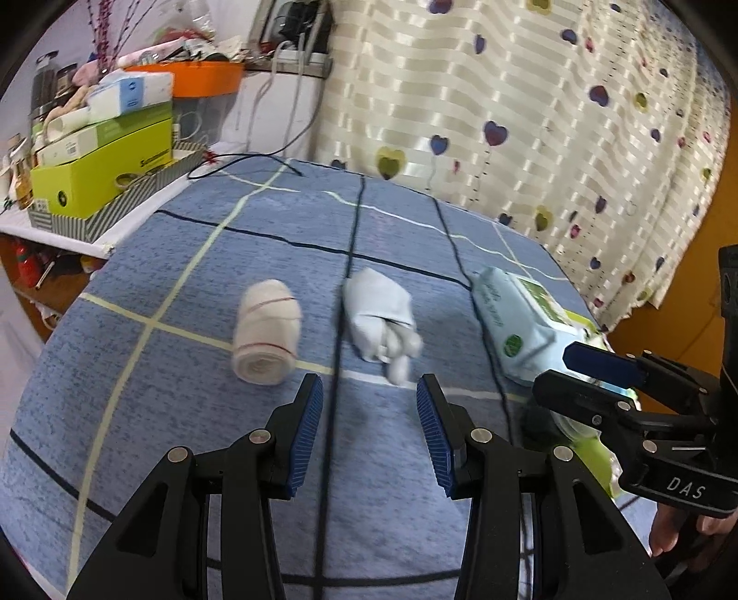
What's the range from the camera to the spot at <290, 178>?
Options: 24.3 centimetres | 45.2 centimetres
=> 45.2 centimetres
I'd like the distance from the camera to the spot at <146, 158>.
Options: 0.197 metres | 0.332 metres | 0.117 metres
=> 0.332 metres
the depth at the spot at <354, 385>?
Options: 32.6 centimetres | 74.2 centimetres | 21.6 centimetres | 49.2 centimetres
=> 21.6 centimetres
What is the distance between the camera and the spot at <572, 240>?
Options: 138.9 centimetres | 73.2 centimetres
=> 73.2 centimetres
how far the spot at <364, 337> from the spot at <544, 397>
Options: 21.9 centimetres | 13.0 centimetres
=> 13.0 centimetres
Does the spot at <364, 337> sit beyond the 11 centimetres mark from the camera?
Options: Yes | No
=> Yes
